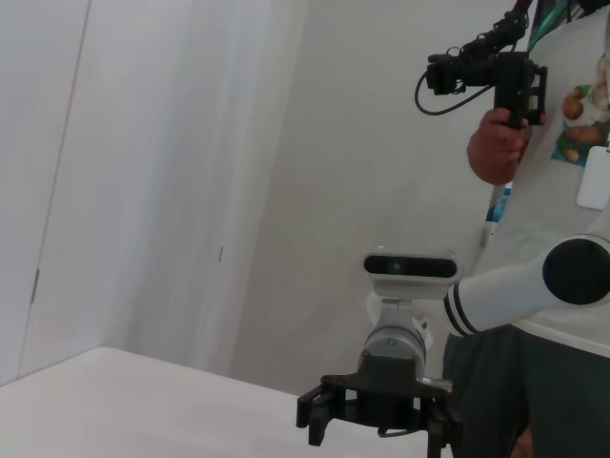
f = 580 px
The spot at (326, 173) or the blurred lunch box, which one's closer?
Not in this picture
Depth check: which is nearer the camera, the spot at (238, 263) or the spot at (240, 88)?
The spot at (240, 88)
